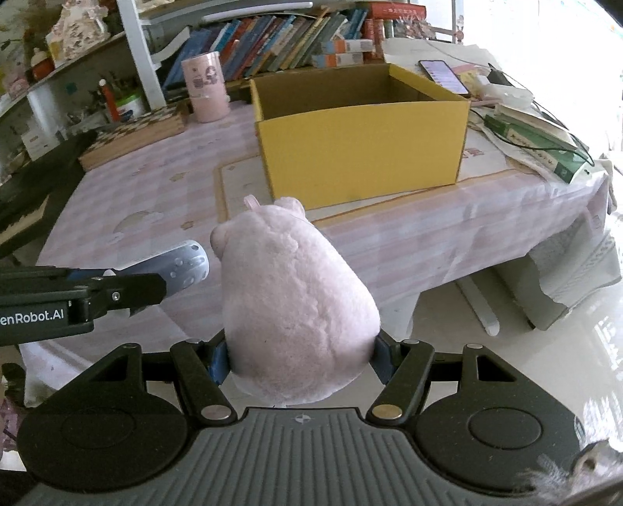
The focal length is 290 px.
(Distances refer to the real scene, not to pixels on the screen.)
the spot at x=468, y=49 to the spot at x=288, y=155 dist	73.5 cm
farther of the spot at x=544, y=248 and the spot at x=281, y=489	the spot at x=544, y=248
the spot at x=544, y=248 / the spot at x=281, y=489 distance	98.2 cm
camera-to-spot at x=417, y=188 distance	33.4 cm
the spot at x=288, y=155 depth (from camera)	27.6 cm
